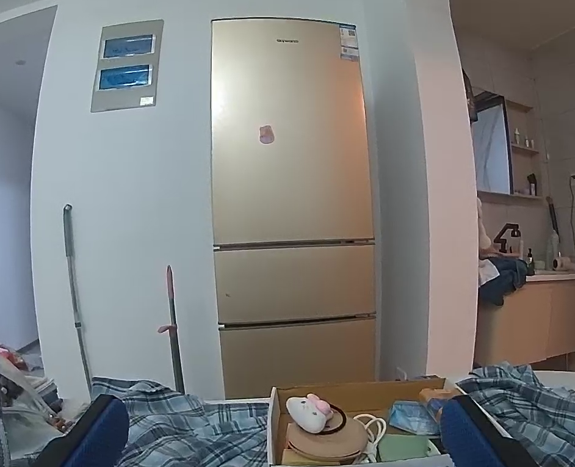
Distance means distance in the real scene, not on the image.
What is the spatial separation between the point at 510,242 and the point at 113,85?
2.175m

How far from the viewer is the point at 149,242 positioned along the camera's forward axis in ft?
5.280

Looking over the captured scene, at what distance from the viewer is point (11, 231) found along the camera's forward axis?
112.59 inches

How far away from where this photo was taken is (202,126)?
5.471 feet

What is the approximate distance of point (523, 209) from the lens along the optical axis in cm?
191.3

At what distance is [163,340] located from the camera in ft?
5.241

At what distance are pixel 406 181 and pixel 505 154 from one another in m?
0.899

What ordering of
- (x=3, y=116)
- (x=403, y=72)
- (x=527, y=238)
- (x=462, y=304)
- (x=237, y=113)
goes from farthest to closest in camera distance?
(x=3, y=116)
(x=527, y=238)
(x=403, y=72)
(x=462, y=304)
(x=237, y=113)

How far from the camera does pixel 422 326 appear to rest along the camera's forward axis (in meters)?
1.384

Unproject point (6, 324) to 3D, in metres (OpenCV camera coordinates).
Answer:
(-2.580, 0.726, 2.653)

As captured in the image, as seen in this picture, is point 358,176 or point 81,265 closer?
point 358,176

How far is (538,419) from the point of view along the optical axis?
0.347 meters

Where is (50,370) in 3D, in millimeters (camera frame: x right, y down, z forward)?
(-1177, 633, 1496)

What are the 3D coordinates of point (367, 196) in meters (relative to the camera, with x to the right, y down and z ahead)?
(0.267, -0.128, 1.235)

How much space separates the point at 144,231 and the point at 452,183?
1317 millimetres

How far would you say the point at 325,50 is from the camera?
1232 mm

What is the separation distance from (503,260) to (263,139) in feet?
3.575

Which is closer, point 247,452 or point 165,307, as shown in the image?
point 247,452

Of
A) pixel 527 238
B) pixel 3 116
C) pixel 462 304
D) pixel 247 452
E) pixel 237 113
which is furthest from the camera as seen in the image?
pixel 3 116

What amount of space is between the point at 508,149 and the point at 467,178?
2.702ft

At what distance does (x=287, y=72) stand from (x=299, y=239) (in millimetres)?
574

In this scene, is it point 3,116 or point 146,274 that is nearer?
point 146,274

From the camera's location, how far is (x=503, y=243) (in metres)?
1.797
